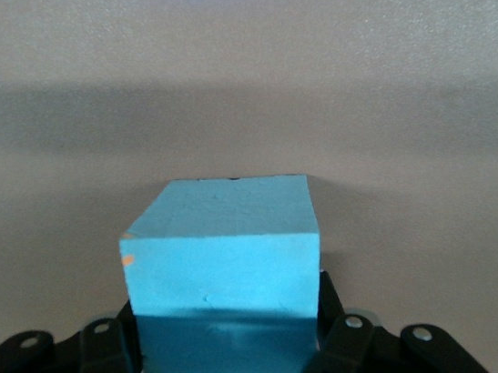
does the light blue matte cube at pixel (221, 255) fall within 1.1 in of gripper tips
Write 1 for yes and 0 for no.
0
